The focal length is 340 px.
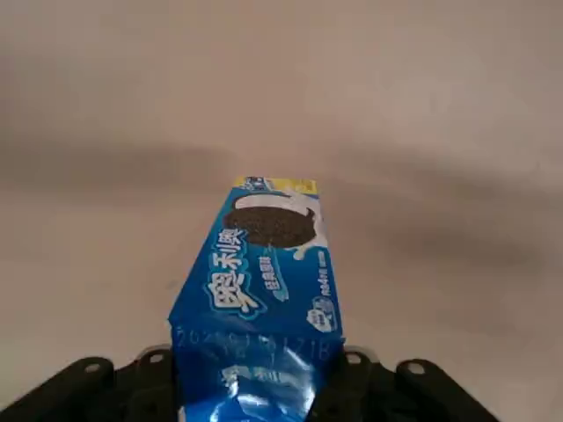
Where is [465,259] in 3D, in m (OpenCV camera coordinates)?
(0.237, 0.057, 0.441)

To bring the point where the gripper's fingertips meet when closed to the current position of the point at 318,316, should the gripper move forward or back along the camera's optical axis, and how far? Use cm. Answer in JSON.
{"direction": "back", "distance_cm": 3.8}

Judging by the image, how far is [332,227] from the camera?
41.5 centimetres

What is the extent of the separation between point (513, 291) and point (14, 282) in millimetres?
653

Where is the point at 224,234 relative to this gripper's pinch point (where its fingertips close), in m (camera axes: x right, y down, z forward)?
(-0.019, -0.042, 0.006)

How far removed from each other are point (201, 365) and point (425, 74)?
0.370 metres

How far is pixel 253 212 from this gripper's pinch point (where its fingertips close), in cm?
6.2

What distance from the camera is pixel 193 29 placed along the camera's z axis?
0.341 metres

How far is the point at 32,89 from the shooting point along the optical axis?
1.151 ft

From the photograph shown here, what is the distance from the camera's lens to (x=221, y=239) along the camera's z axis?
0.157 m

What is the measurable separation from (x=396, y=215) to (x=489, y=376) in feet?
0.996

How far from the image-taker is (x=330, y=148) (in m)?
0.387

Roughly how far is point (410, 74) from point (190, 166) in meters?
0.261

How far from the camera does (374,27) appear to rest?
0.348 m

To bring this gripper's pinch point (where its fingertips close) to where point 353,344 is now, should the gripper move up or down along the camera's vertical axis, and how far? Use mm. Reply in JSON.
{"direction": "down", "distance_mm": 129}

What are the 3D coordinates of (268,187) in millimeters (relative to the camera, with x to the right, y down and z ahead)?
(-9, -18, 222)

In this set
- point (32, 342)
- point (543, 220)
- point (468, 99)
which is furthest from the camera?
point (32, 342)

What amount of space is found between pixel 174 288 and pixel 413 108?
0.359m

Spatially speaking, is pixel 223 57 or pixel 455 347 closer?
pixel 223 57

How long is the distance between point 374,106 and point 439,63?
0.262 ft

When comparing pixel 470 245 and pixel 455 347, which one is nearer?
pixel 470 245

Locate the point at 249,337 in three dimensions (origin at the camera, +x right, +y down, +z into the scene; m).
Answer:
(-0.011, 0.039, 0.108)

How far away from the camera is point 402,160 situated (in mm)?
393

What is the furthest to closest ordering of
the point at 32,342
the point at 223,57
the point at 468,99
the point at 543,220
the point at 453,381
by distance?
the point at 32,342 → the point at 543,220 → the point at 468,99 → the point at 223,57 → the point at 453,381

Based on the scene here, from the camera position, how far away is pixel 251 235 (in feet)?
0.542

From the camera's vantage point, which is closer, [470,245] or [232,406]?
[232,406]

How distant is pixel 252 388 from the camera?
0.108 meters
